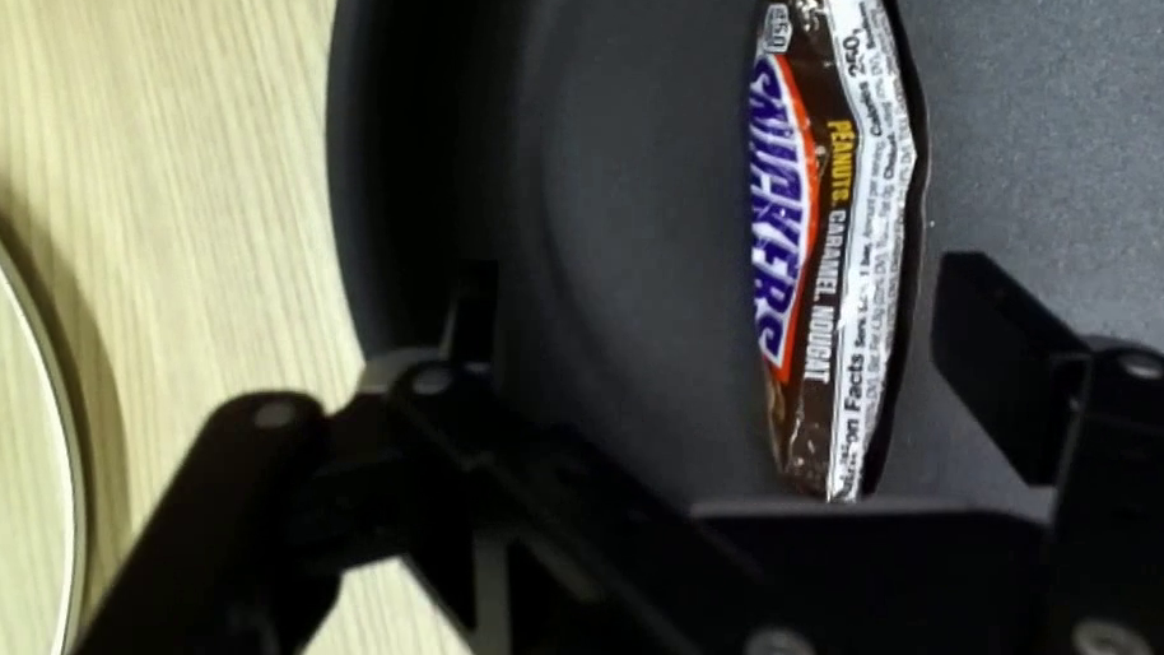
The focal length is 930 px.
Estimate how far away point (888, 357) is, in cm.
20.5
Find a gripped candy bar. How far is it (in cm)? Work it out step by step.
Location: (837, 110)
Endpoints: (752, 213), (921, 208)
Apparent size = √((921 − 752)² + (213 − 208)²) = 169 px
True size ≈ 3.6 cm
Distance = focal length × true size / apparent size = 930 × 3.6 / 169 = 19.8 cm
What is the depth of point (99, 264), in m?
0.28
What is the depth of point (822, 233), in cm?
20.2
